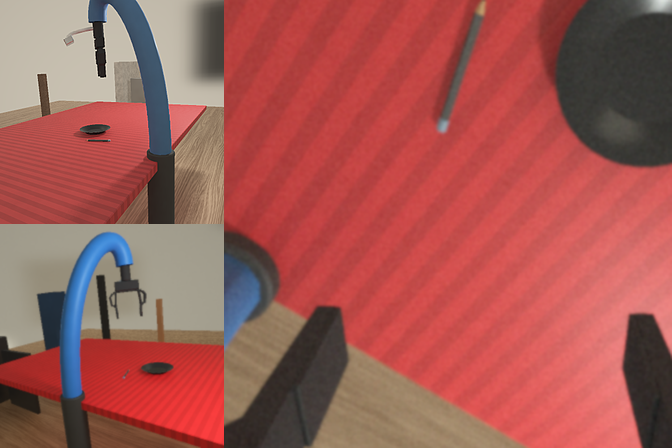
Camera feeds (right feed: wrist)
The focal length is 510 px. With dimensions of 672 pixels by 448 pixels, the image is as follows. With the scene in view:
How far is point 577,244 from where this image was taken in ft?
1.458

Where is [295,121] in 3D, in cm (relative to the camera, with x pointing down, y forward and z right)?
(-8.1, 42.2, -12.0)

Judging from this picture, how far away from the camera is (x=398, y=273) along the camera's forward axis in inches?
18.91

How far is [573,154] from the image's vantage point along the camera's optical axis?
406 millimetres

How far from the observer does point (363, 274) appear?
1.592ft

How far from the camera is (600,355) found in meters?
0.500

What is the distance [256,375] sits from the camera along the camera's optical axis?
1.484 m

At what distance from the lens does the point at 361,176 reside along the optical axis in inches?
17.24

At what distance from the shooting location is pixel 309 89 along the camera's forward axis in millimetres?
407

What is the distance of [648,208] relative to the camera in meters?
0.420
